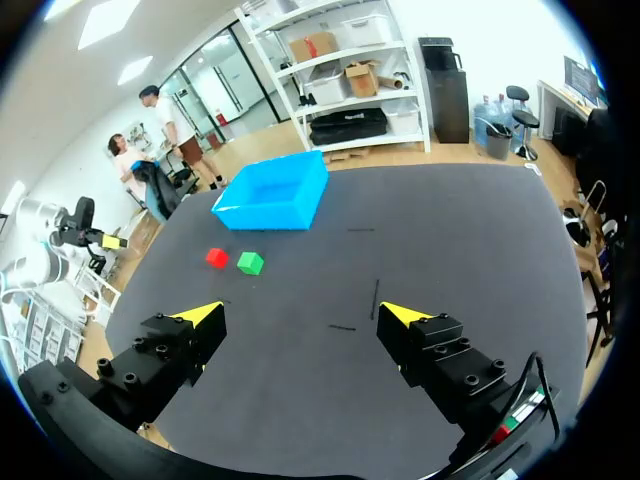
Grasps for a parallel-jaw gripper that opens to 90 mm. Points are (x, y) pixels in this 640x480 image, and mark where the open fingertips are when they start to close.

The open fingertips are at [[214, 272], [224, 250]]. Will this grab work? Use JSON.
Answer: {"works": true}

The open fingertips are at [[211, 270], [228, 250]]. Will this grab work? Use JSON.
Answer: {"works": true}

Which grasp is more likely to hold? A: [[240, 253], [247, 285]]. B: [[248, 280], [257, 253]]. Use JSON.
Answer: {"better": "B", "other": "slips"}

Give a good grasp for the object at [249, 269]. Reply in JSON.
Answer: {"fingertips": [[235, 270], [272, 261]]}

